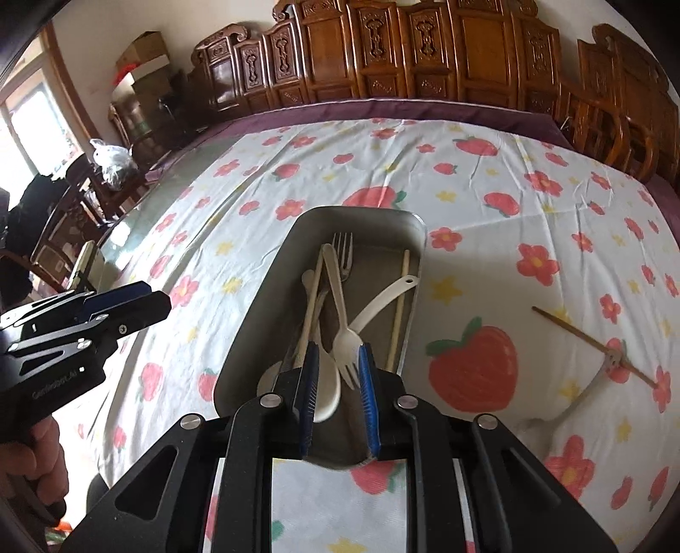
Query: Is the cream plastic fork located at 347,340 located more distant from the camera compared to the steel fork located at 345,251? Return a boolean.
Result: False
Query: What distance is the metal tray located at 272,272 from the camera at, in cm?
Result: 21.8 cm
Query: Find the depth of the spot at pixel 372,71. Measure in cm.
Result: 85.9 cm
